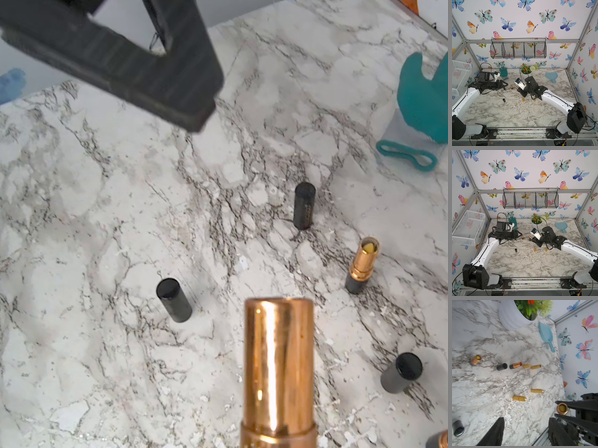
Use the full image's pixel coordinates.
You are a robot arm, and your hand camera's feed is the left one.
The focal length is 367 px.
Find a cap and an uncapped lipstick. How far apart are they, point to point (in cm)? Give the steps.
Cap: pixel (174, 300), depth ≈ 30.0 cm
Uncapped lipstick: pixel (361, 265), depth ≈ 29.9 cm
Gap in the image plane ≈ 15.5 cm
Depth gap = 30.0 - 29.9 = 0.1 cm
Distance = √(gap in the image plane² + depth gap²) = √(15.5² + 0.1²) = 15.5 cm
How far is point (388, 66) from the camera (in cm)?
48.6
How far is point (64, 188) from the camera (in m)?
0.402
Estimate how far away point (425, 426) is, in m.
0.291
